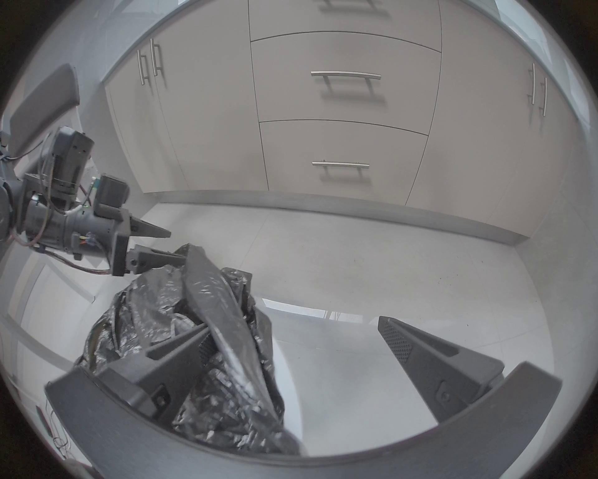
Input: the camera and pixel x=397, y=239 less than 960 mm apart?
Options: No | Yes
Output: Yes
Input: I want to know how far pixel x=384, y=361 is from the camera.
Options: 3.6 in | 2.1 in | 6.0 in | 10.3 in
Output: 10.3 in
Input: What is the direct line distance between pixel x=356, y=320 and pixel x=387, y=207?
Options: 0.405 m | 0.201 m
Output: 0.405 m
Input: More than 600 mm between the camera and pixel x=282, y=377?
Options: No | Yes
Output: No
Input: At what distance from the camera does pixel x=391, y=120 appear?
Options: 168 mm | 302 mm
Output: 302 mm
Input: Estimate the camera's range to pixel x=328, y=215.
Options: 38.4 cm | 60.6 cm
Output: 60.6 cm
